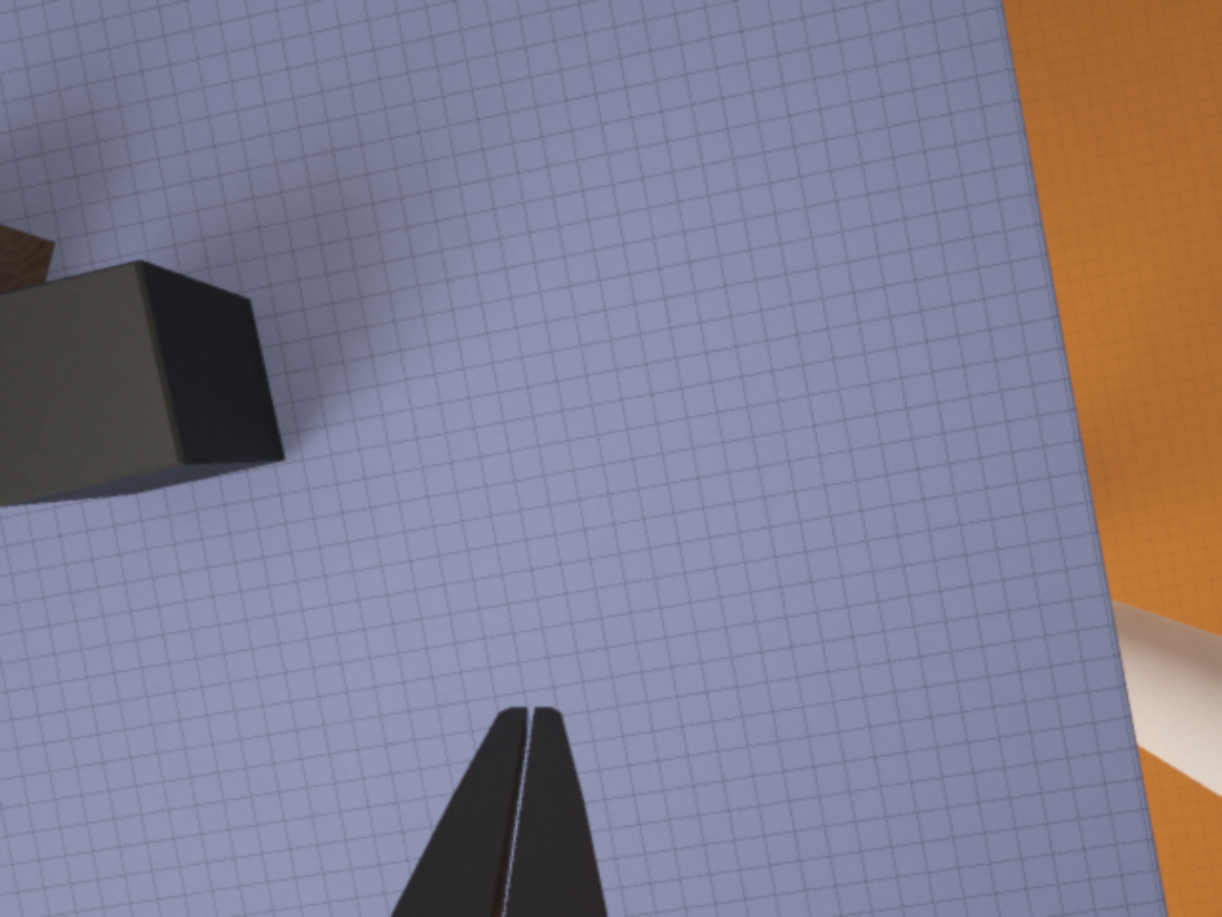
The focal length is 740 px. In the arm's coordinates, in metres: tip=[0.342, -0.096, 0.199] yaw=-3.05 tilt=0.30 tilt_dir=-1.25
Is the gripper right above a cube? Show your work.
Cube: pixel (128, 386)
Going straight down, the gripper lands at: (595, 573)
Offset right in the image ≈ -0.112 m
Offset up in the image ≈ 0.055 m
Image right, in the arm's axes = (cos(yaw), sin(yaw)) = (cos(-3.05), sin(-3.05)) = (-0.996, -0.091)
Image up, in the arm's axes = (-sin(yaw), cos(yaw)) = (0.091, -0.996)
Move = offset right * image right + offset up * image up = -0.112 * (-0.996, -0.091) + 0.055 * (0.091, -0.996) = (0.117, -0.045) m
Target = tip + move = (0.342, -0.096) + (0.117, -0.045) = (0.459, -0.141) m
Distance to move = sqrt(0.117^2 + (-0.045)^2) = 0.125 m
Lined up (within 0.02 m)? 0.125 >= 0.02, so no
